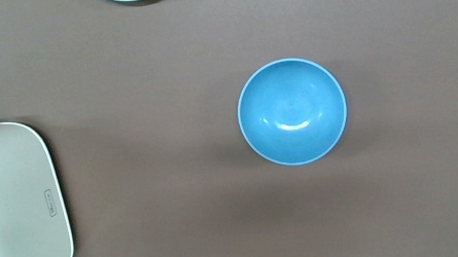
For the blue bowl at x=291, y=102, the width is 0.14 meters.
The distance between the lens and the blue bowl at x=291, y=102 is 0.53 meters.
